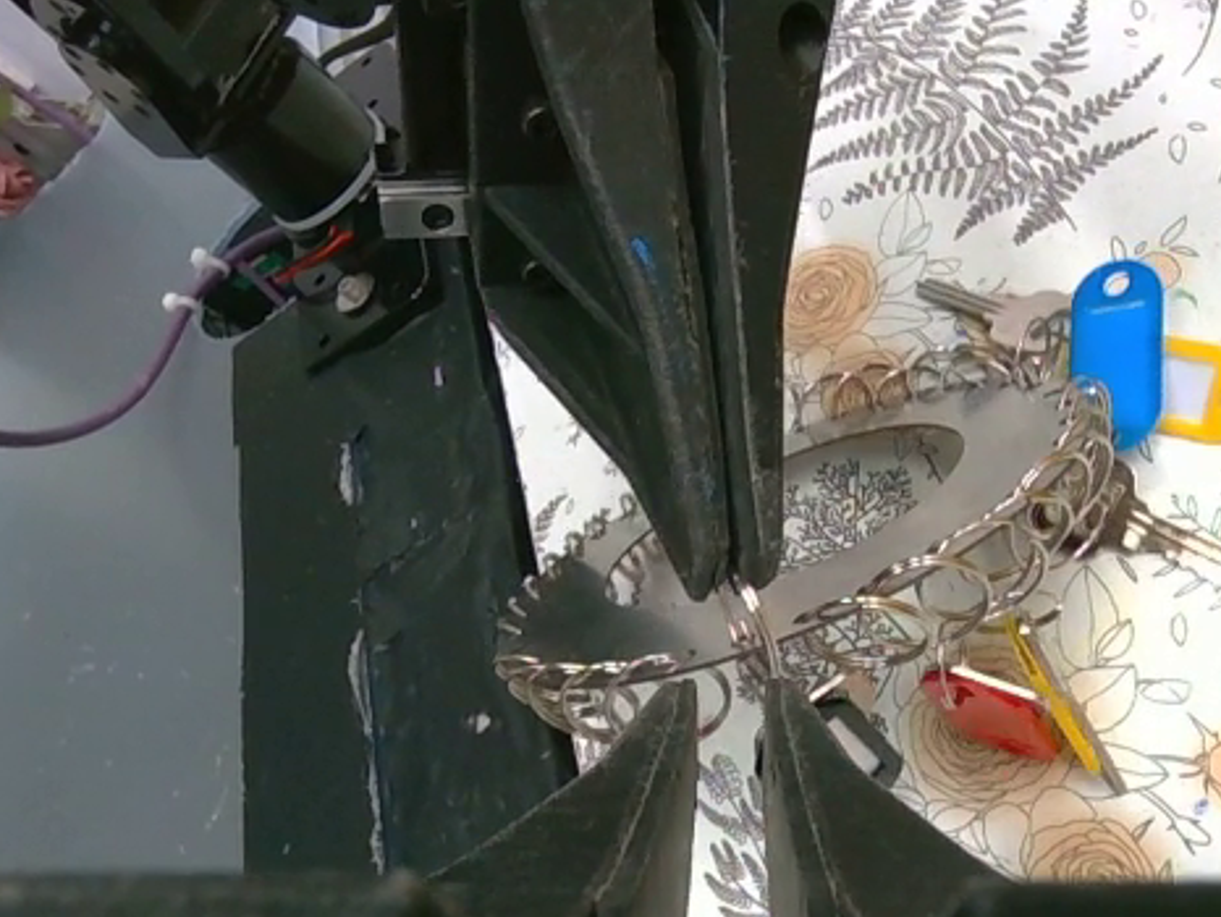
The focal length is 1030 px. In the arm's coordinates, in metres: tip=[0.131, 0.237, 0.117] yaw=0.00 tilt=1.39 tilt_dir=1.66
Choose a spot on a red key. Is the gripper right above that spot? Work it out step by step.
Red key: pixel (1002, 716)
Spot straight below the gripper: (935, 858)
Gap right in the picture ≈ 0.023 m
Gap up in the picture ≈ 0.022 m
Picture right, in the arm's axes = (cos(yaw), sin(yaw)) = (cos(0.00), sin(0.00)) = (1.000, 0.000)
Picture up, in the arm's axes = (-sin(yaw), cos(yaw)) = (0.000, 1.000)
Move = gap right × picture right + gap up × picture up = 0.023 × (1.000, 0.000) + 0.022 × (0.000, 1.000) = (0.023, 0.022) m
New position = tip + move = (0.131, 0.237) + (0.023, 0.022) = (0.154, 0.259) m
Distance to move = √(0.023² + 0.022²) = 0.032 m
Lined up (within 0.02 m)? 0.032 ≥ 0.02, so no
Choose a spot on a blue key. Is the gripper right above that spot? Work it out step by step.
Blue key: pixel (1117, 299)
Spot straight below the gripper: (935, 858)
Gap right in the picture ≈ 0.063 m
Gap up in the picture ≈ 0.114 m
Picture right, in the arm's axes = (cos(yaw), sin(yaw)) = (cos(0.00), sin(0.00)) = (1.000, 0.000)
Picture up, in the arm's axes = (-sin(yaw), cos(yaw)) = (0.000, 1.000)
Move = gap right × picture right + gap up × picture up = 0.063 × (1.000, 0.000) + 0.114 × (0.000, 1.000) = (0.063, 0.114) m
New position = tip + move = (0.131, 0.237) + (0.063, 0.114) = (0.194, 0.351) m
Distance to move = √(0.063² + 0.114²) = 0.130 m
Lined up (within 0.02 m)? 0.130 ≥ 0.02, so no
